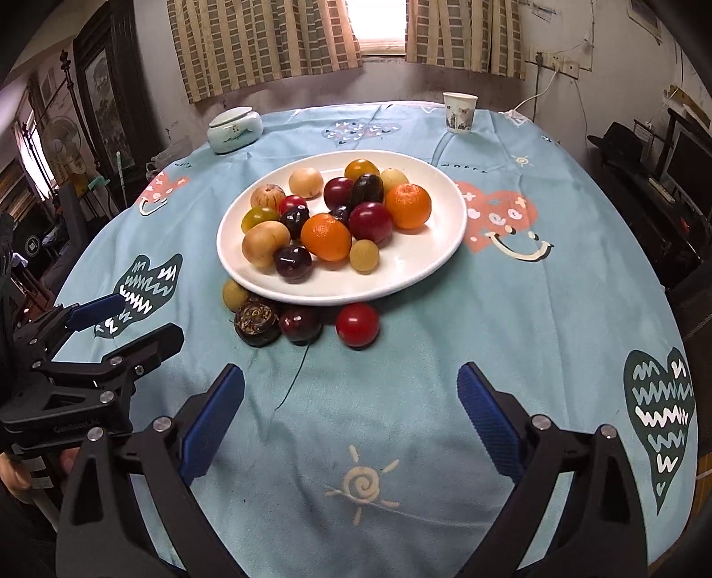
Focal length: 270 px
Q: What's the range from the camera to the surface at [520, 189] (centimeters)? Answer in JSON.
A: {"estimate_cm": 31}
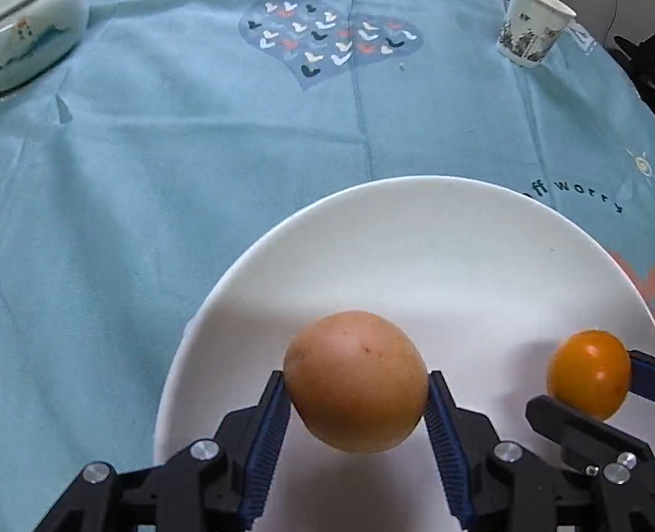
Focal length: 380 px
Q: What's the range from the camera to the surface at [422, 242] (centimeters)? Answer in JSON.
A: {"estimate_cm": 17}
